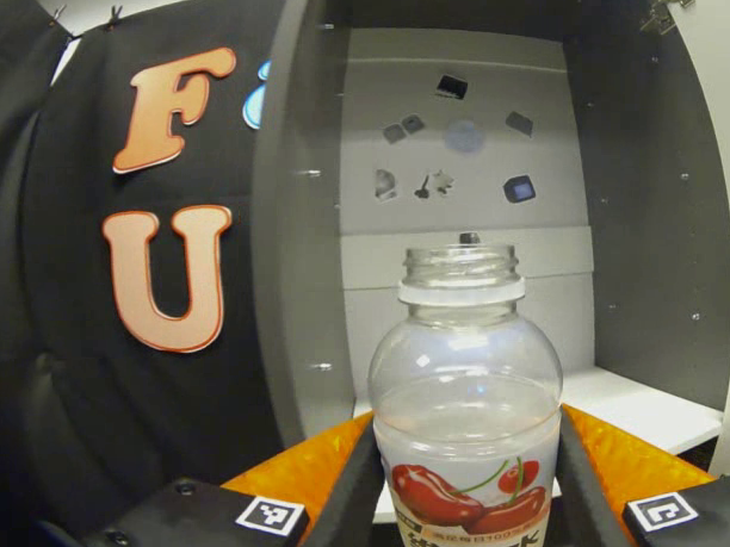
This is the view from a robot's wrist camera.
**Question:** For this image, determine the depth of the surface at (440,393).
A. 17 inches
B. 10 inches
C. 6 inches
D. 4 inches
**Answer:** D

**Question:** What's the depth of the open grey cabinet at (653,211) in this frame?
A. 13 inches
B. 23 inches
**Answer:** A

**Question:** What's the depth to the surface at (242,95)?
A. 43 inches
B. 28 inches
**Answer:** B

**Question:** Which lies at a shorter distance from the camera: the surface at (431,447) or the surface at (235,284)?
A. the surface at (431,447)
B. the surface at (235,284)
**Answer:** A

